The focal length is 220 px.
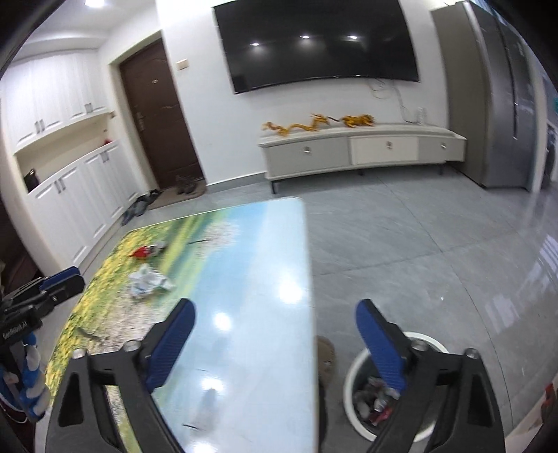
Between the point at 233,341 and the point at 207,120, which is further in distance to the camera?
the point at 207,120

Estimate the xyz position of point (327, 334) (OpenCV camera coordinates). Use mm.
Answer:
(184, 324, 697)

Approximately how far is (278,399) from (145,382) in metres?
0.18

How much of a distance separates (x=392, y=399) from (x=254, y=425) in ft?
1.33

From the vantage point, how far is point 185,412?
6.92 inches

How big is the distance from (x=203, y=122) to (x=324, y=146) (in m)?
1.02

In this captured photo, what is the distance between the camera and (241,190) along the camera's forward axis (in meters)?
1.84

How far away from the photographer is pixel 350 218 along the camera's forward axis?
120.0 cm

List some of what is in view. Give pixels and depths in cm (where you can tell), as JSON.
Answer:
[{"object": "red wrapper", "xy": [145, 252], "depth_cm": 42.8}, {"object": "brown door", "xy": [157, 115], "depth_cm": 192.9}, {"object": "TV cabinet", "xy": [359, 150], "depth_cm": 138.2}, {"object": "crumpled white wrapper", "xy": [149, 281], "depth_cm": 33.9}, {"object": "landscape-printed table", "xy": [244, 265], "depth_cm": 36.0}, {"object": "wall TV", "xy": [314, 42]}]

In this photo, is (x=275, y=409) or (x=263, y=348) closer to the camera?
(x=275, y=409)

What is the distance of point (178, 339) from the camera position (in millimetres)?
83

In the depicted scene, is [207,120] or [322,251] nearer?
[322,251]

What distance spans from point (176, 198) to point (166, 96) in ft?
4.12

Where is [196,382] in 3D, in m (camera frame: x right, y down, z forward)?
(-0.097, 0.170, 0.209)

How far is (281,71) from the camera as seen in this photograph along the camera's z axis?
47.78 inches

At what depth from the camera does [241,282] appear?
329mm

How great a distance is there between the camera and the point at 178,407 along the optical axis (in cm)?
18.2

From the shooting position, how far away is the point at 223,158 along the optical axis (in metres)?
1.75
